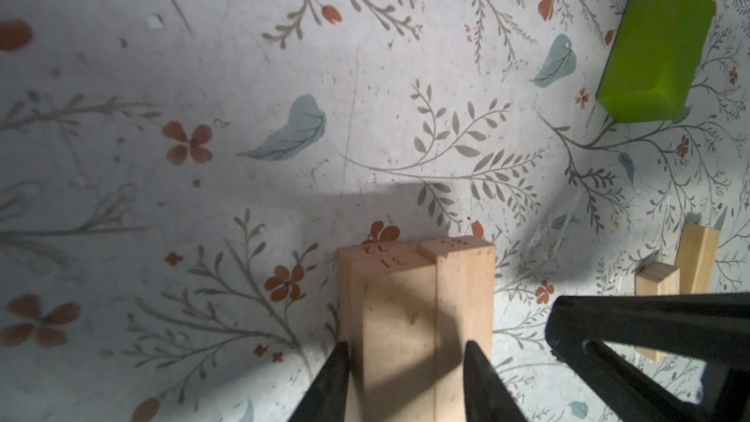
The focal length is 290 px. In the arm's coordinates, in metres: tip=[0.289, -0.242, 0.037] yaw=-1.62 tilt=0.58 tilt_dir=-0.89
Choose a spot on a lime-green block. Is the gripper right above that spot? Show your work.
Lime-green block: pixel (655, 51)
Spot straight below the gripper: (404, 361)
Error right in the image: about 0.138 m
Error up in the image: about 0.113 m
Image right, in the arm's axes = (cos(yaw), sin(yaw)) = (cos(-1.62), sin(-1.62)) = (-0.049, -0.999)
Image up, in the arm's axes = (-sin(yaw), cos(yaw)) = (0.999, -0.049)
Move = error right * image right + error up * image up = 0.138 * (-0.049, -0.999) + 0.113 * (0.999, -0.049) = (0.106, -0.143) m
New position = tip + move = (0.289, -0.242) + (0.106, -0.143) = (0.395, -0.385) m
Distance to move = sqrt(0.106^2 + (-0.143)^2) = 0.178 m
Lined up (within 0.02 m)? 0.178 >= 0.02, so no
